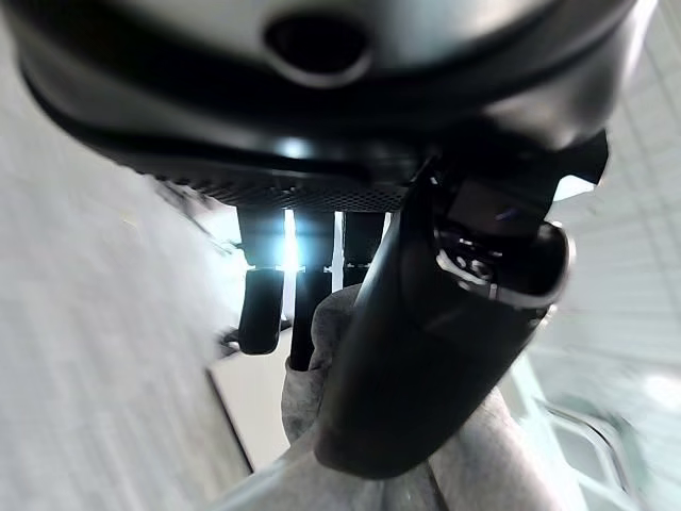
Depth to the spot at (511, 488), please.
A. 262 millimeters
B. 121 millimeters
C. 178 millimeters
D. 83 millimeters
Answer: D.
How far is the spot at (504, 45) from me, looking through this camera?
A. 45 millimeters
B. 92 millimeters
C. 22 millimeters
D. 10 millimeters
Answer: A.
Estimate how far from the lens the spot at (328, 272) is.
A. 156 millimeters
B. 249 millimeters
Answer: A.
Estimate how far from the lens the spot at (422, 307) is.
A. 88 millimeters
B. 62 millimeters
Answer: B.
